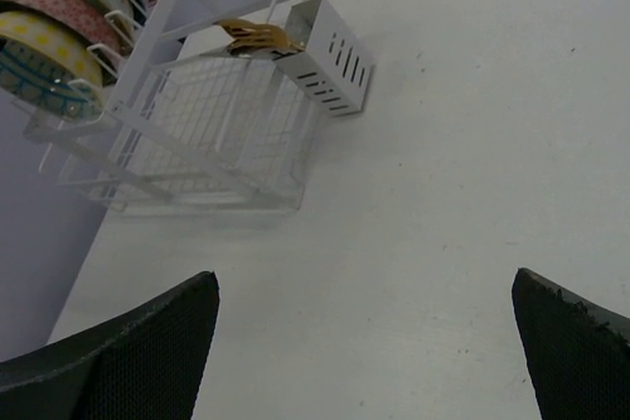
The gripper must shift which way to line up with the bowl located at x=42, y=57, left or right? Answer: left
Forward gap along the gripper's pointing direction between gripper tips and the bowl located at x=42, y=57? Answer: 28.8 cm
